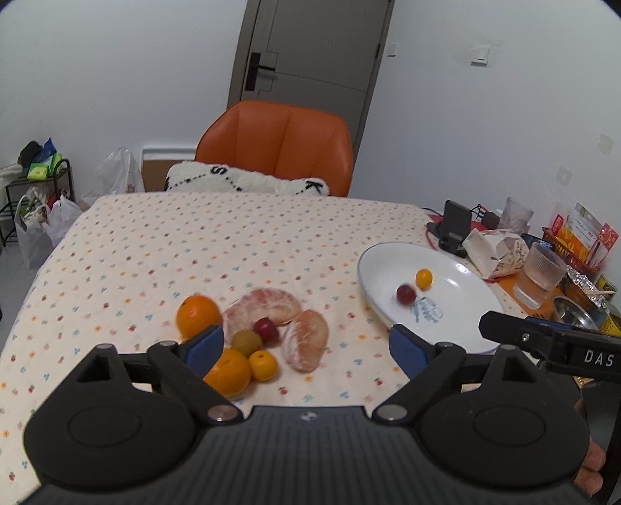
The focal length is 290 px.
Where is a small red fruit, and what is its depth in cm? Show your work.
Location: (267, 329)
Endpoints: (258, 320), (275, 342)
Apparent size = sqrt((275 - 258)**2 + (342 - 320)**2) = 28 px
True size ~ 2.5 cm
Depth = focal length * true size / apparent size = 290 * 2.5 / 28 = 25.9 cm
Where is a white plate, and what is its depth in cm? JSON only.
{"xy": [462, 272], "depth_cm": 38.4}
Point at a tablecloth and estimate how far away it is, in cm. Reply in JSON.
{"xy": [194, 249], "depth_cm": 36.4}
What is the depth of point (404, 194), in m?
1.45
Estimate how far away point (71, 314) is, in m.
0.22
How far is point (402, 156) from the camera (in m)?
1.44
